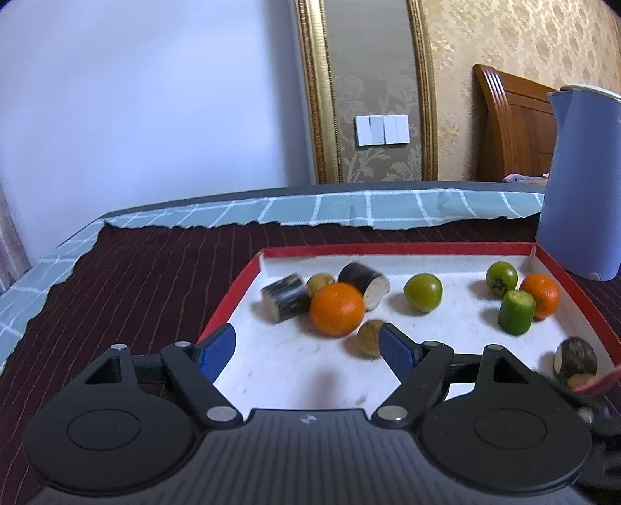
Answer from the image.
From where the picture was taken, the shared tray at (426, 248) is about 11.1 in away.
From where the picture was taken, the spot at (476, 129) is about 34.7 in away.
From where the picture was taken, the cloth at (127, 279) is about 13.9 in away.
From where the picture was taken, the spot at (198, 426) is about 2.3 in away.
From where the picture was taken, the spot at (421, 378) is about 3.0 in away.
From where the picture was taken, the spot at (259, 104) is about 31.1 in away.
